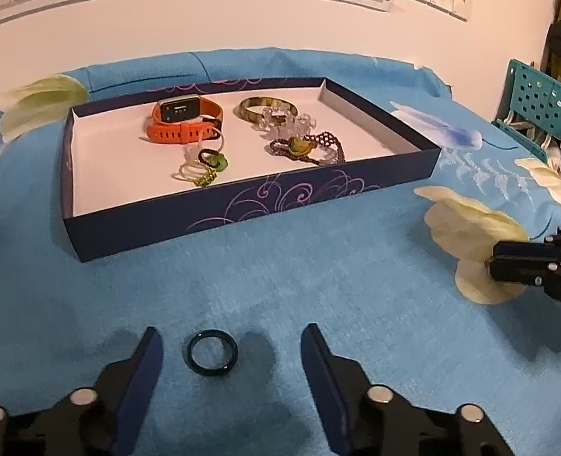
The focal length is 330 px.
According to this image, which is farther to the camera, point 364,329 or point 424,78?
point 424,78

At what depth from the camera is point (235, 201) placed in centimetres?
18.6

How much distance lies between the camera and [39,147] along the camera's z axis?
23.5cm

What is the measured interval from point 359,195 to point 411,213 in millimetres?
44

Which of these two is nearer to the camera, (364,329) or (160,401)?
(160,401)

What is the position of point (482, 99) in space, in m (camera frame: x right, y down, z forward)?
(0.601, -0.375, 0.765)

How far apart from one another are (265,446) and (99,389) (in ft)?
0.227

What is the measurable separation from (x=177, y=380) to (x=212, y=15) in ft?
1.363

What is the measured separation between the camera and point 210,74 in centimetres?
37.8

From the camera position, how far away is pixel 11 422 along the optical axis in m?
0.050

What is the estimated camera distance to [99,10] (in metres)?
0.277

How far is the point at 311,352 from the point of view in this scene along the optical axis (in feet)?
0.343

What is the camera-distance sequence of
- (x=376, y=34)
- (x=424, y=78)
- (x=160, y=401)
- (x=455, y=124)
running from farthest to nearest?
1. (x=424, y=78)
2. (x=376, y=34)
3. (x=455, y=124)
4. (x=160, y=401)

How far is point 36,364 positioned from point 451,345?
20.9cm

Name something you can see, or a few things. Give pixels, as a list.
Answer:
- dark ring [211,356]

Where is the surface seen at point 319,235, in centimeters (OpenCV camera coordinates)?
(2.4, 0.5, 20.1)

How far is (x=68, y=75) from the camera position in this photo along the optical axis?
0.966 ft

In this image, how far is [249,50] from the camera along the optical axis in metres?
0.403
